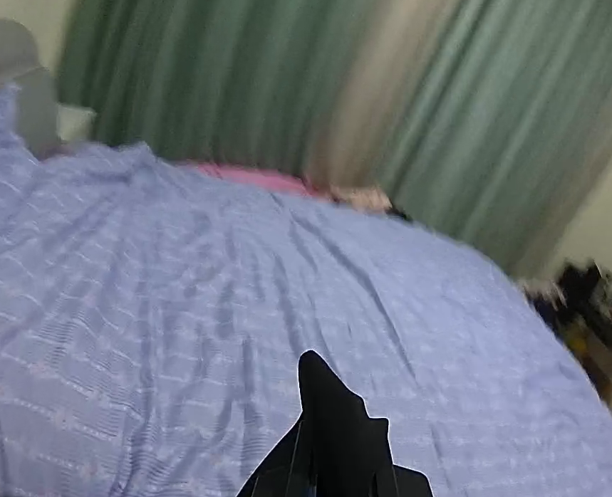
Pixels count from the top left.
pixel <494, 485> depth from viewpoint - 26.1 inches
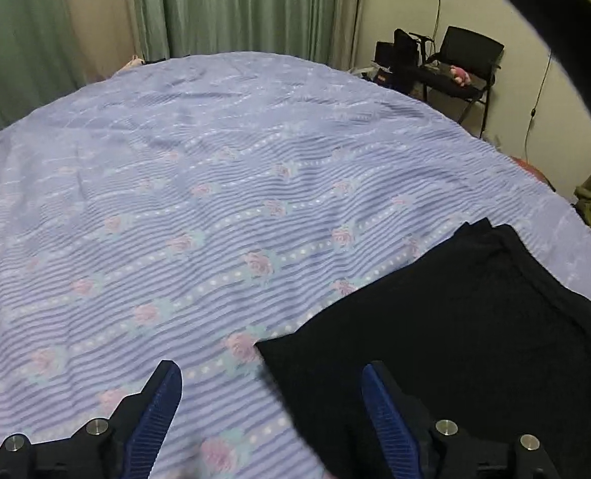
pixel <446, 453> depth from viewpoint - 2.2 inches
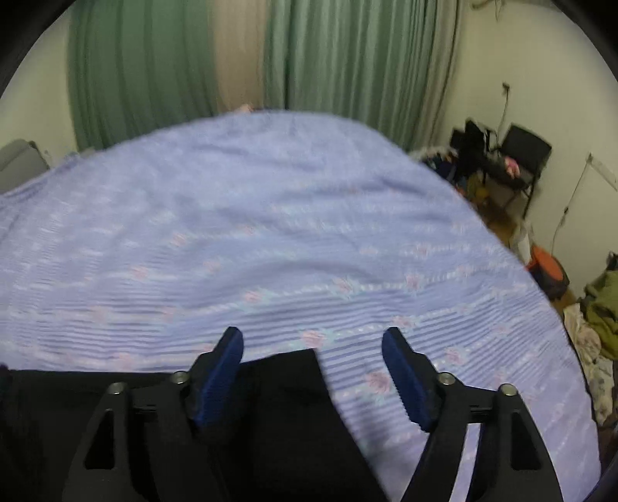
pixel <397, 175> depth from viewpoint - 17.4 inches
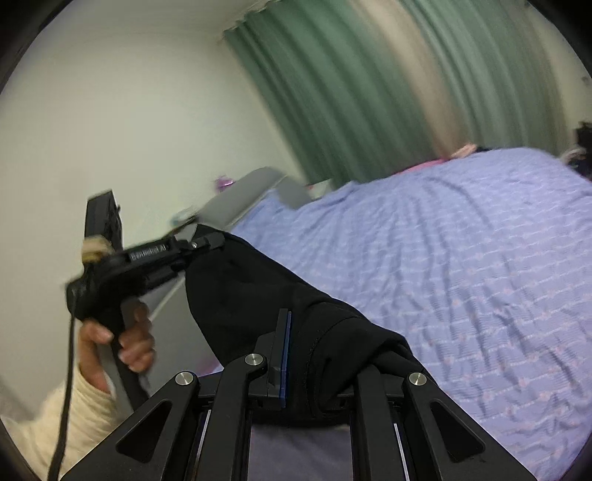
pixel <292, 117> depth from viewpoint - 82.0 inches
